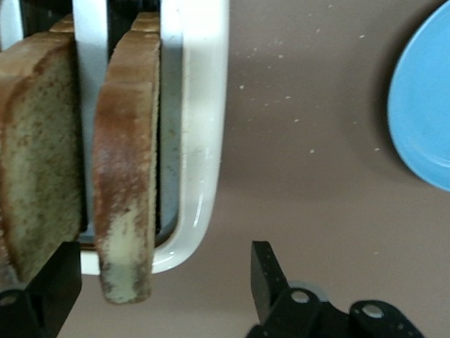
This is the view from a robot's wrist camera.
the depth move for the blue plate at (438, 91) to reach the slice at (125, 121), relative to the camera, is closer
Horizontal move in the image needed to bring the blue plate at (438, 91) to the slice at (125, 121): left.
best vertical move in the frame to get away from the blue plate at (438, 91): down
